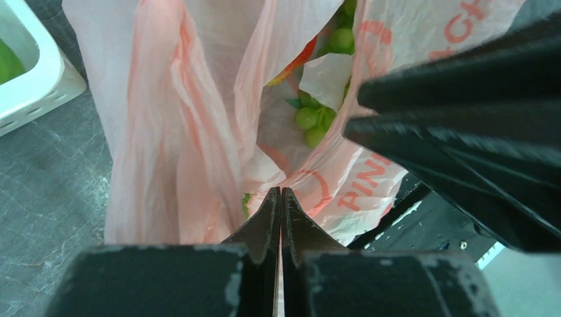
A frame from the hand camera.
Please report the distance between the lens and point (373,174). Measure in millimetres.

182 mm.

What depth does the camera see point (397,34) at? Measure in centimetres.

16.1 cm.

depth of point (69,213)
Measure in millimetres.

191 mm.

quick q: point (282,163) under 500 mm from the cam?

Yes.

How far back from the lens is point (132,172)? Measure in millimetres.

147 mm.

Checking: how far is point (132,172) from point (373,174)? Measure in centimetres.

13.9 cm.

